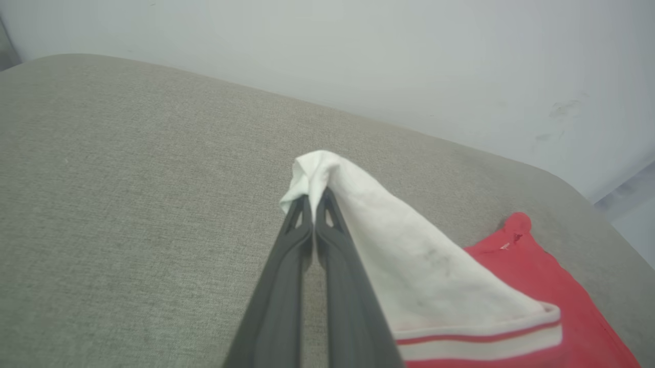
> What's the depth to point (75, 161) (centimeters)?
22.5 centimeters
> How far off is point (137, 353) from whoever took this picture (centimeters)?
14.8 centimeters
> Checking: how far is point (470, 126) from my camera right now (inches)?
28.2 inches
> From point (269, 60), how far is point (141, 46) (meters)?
0.293 meters
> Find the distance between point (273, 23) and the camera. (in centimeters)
53.7 centimeters
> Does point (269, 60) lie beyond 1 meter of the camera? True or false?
false
